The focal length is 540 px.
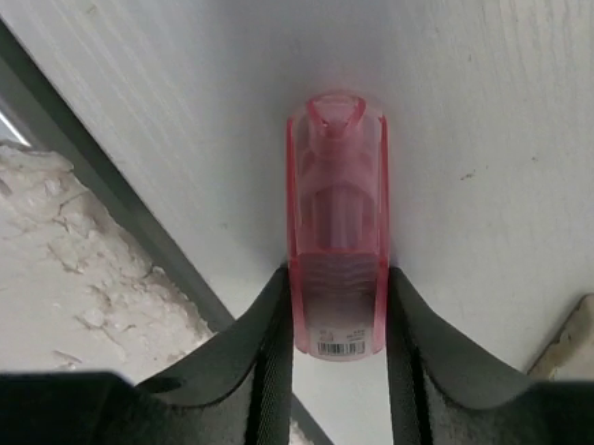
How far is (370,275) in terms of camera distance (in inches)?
4.97

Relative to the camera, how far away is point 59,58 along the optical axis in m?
0.10

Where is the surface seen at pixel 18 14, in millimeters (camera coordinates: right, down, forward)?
(-50, -38, 99)

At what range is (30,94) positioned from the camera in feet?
0.37

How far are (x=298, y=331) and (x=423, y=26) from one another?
0.08m

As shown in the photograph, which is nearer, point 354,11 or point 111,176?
point 354,11

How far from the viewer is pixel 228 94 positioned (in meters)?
0.11

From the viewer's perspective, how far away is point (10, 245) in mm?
137

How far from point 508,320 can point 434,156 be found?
0.07 m

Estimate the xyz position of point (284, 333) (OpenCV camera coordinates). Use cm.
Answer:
(-0.2, 2.0, 9.9)

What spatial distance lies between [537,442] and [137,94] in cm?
9.8

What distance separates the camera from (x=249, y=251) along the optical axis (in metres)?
0.14

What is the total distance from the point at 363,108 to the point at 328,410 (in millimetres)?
133

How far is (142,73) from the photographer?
0.348ft

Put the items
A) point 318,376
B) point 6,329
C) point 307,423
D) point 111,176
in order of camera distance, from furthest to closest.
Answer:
point 307,423, point 318,376, point 6,329, point 111,176

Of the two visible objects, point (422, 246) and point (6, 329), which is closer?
point (422, 246)

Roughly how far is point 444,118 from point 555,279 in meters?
0.06

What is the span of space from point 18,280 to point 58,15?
0.251 feet

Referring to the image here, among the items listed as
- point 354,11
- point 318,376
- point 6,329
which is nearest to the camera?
point 354,11

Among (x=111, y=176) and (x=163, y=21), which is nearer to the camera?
(x=163, y=21)

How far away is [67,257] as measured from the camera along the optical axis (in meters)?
0.14

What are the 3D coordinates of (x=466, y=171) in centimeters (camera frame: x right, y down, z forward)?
(3.8, -1.1, 11.7)

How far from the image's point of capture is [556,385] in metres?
0.03
